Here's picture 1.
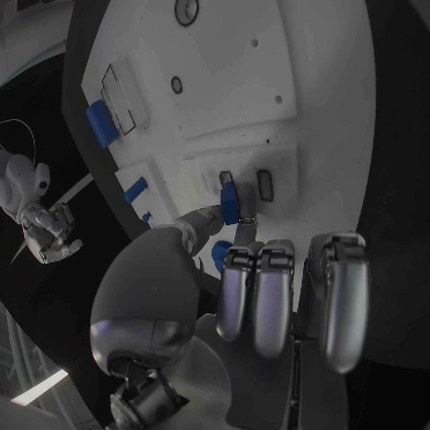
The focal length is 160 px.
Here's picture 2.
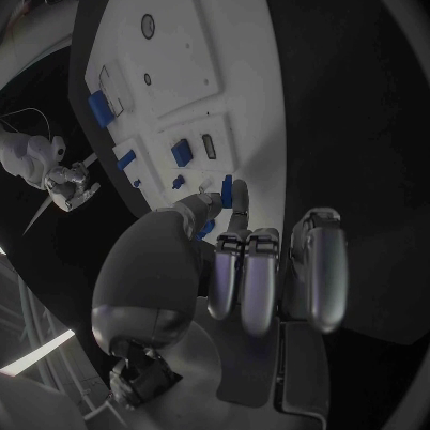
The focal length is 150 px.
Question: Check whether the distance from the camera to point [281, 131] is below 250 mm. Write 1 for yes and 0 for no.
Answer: 1

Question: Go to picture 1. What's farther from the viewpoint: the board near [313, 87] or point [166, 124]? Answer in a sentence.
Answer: Ranking the board near [313, 87] and point [166, 124] by depth, the farther comes out as point [166, 124].

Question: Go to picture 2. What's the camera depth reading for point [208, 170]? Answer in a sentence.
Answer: From where the picture was taken, point [208, 170] is about 171 mm away.

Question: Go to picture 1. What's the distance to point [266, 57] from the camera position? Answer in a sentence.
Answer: In camera coordinates, point [266, 57] has a depth of 71 mm.

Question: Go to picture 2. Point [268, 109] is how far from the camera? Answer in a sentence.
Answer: Point [268, 109] has a depth from the camera of 99 mm.

